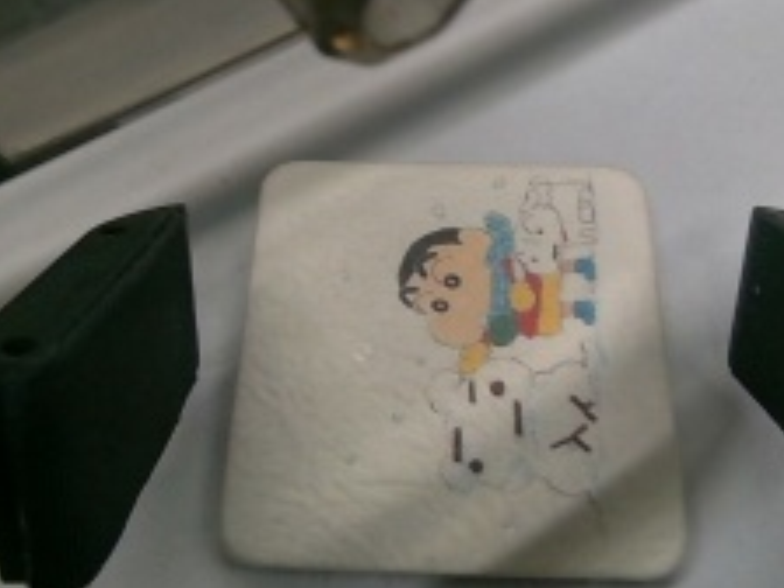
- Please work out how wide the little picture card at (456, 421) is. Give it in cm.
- About 5.8 cm
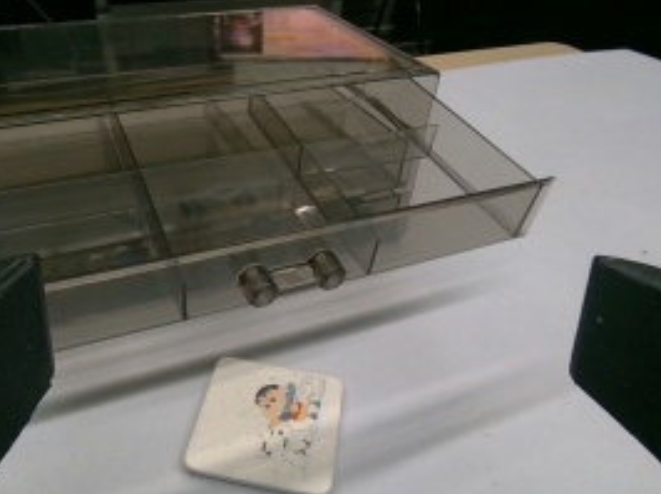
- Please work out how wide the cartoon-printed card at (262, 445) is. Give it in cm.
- About 5.8 cm
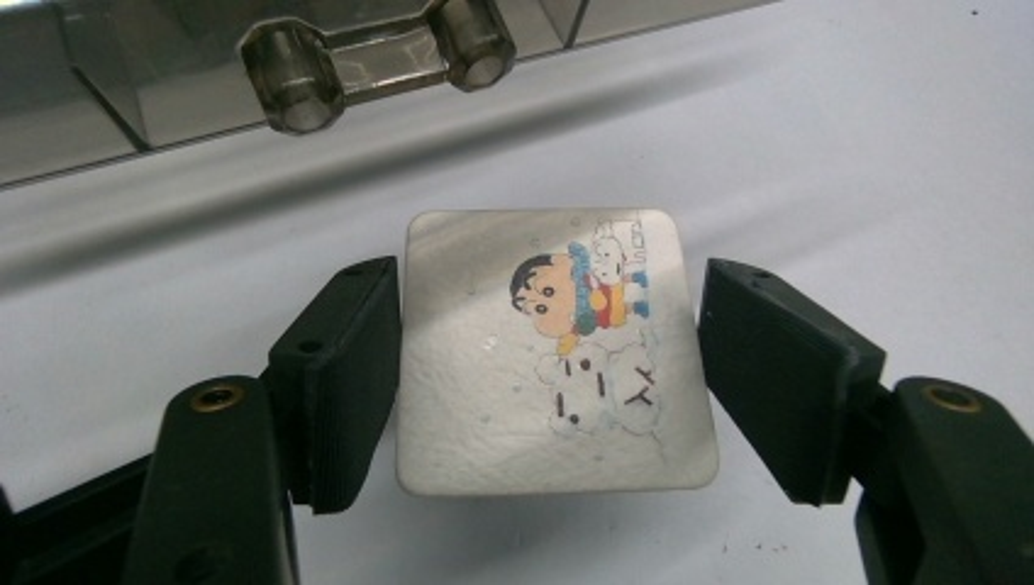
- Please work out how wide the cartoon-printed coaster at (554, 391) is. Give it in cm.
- About 5.1 cm
